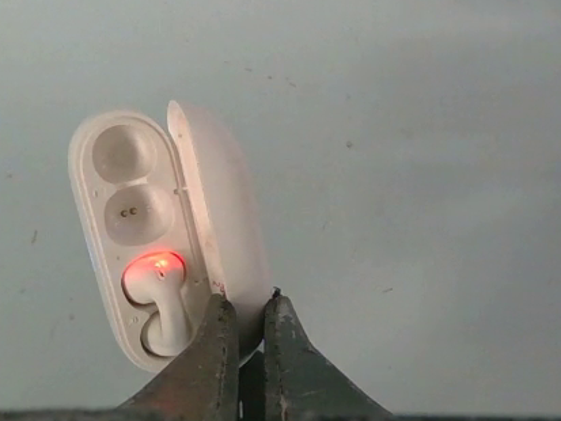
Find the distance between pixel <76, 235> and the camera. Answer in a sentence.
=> The distance between the lens and pixel <76, 235> is 33.1 centimetres.
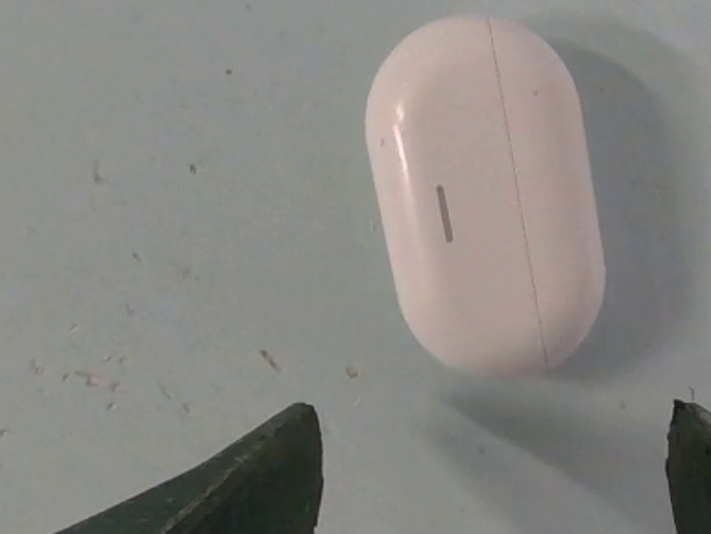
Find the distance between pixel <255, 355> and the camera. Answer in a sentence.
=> The distance between the lens and pixel <255, 355> is 17.4 centimetres.
